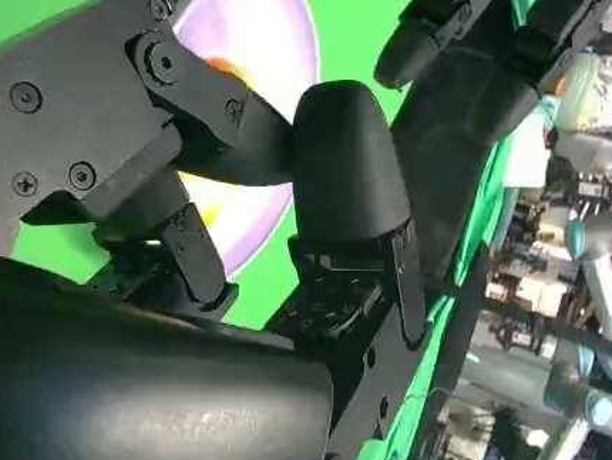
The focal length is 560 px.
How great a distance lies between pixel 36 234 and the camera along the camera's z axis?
24.2 centimetres

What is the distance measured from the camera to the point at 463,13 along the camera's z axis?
0.227 m

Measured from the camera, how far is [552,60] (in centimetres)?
21.0

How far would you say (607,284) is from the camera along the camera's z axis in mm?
1174

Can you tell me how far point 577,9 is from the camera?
20.5cm
